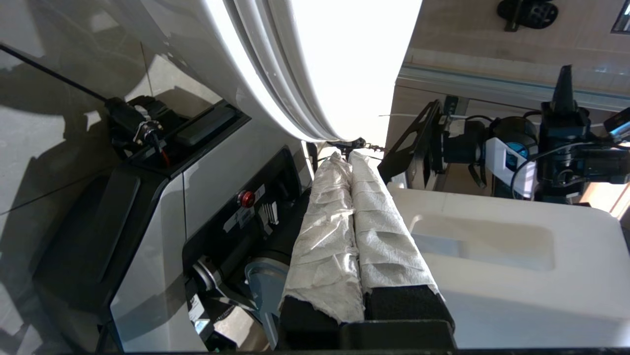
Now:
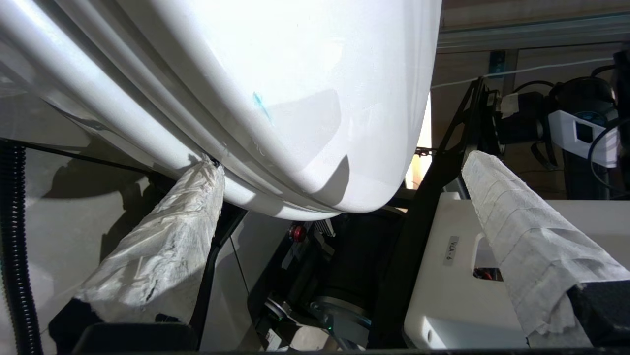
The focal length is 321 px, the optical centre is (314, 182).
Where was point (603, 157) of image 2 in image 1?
[522, 186]
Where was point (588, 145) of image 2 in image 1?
[512, 173]
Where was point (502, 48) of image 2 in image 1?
[456, 94]
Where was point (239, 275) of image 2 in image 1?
[181, 218]
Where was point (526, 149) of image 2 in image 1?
[465, 168]
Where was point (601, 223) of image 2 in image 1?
[515, 215]
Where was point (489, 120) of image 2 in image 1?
[438, 137]
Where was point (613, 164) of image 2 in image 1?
[528, 195]
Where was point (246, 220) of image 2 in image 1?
[202, 163]
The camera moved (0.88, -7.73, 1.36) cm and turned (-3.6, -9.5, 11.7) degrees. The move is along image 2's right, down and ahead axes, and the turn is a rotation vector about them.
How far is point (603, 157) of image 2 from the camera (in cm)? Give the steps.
Match in image 1: (522, 186)
Lens distortion: small
With the camera's turn undone = (522, 186) rotated by (3.6, 9.5, -11.7) degrees = (602, 111)
Shift in y = 111 - 157 = -46 px
Pixels from centre = 111 - 182 = -71 px
Depth = (focal length * move down - pixels from centre * move ahead) / shift = (321 * (-7.73) - (-71) * 1.36) / (-46) = (-2481.33 - (-96.56)) / (-46) = -2384.77 / (-46) = 51.8 cm
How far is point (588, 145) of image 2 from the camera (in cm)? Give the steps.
Match in image 1: (512, 173)
Lens distortion: small
With the camera's turn undone = (512, 173) rotated by (3.6, 9.5, -11.7) degrees = (587, 99)
Shift in y = 99 - 145 = -46 px
Pixels from centre = 99 - 182 = -83 px
Depth = (focal length * move down - pixels from centre * move ahead) / shift = (321 * (-7.73) - (-83) * 1.36) / (-46) = (-2481.33 - (-112.88)) / (-46) = -2368.45 / (-46) = 51.5 cm
